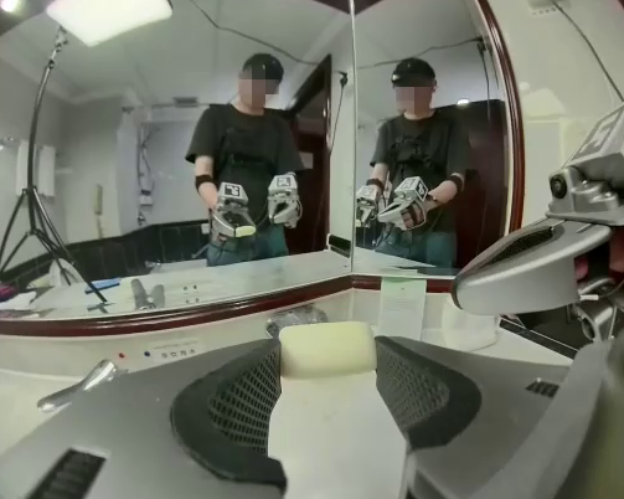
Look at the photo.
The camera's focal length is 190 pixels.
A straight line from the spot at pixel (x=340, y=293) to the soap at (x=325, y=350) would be 0.298 metres long.
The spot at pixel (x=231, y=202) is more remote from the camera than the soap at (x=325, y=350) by 0.440 metres.
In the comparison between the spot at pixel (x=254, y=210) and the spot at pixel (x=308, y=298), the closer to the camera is the spot at pixel (x=308, y=298).
